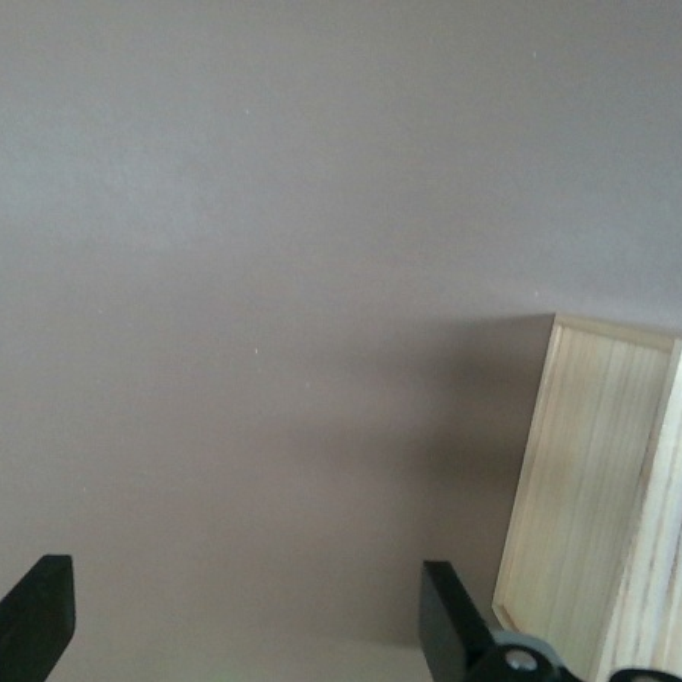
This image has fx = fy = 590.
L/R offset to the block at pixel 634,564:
right: 0.275 meters
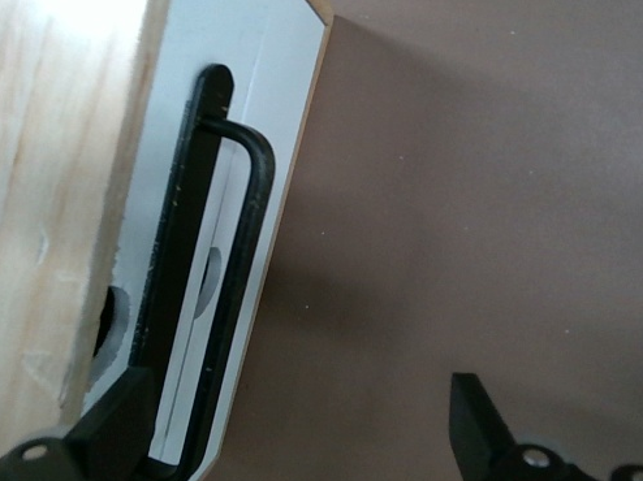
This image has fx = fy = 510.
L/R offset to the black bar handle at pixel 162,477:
left: 0.060 meters
